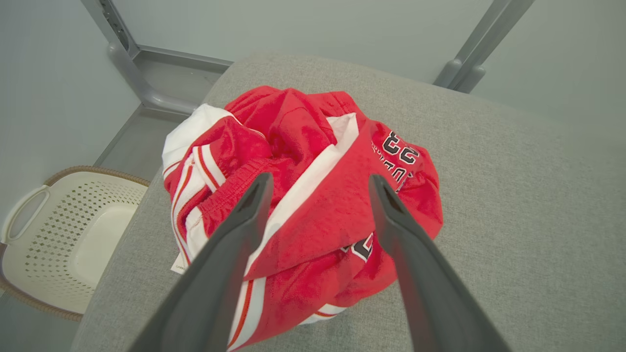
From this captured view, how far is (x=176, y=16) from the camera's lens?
66.9 centimetres

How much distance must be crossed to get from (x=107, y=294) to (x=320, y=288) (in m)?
0.212

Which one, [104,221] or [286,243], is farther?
[104,221]

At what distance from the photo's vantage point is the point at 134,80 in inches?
23.27

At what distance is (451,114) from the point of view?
0.347 metres

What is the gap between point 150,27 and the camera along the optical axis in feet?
2.339

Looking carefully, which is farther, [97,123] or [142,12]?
[142,12]

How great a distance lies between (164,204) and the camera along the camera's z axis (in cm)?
26.2

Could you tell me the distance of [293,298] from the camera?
0.549 ft

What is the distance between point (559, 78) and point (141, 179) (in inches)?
41.05

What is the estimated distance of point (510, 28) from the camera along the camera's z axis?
532 millimetres

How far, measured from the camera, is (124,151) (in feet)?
2.040

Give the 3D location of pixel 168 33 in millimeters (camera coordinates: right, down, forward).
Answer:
(-445, -415, 721)

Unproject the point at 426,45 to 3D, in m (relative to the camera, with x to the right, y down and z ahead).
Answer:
(0.296, -0.315, 0.609)

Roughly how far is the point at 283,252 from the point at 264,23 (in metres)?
0.667

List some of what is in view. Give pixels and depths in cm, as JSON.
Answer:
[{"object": "garment", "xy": [318, 215], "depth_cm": 16.7}, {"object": "cream basket", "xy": [64, 210], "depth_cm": 49.1}]

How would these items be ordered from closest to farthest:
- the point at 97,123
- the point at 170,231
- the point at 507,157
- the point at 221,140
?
the point at 221,140, the point at 170,231, the point at 507,157, the point at 97,123
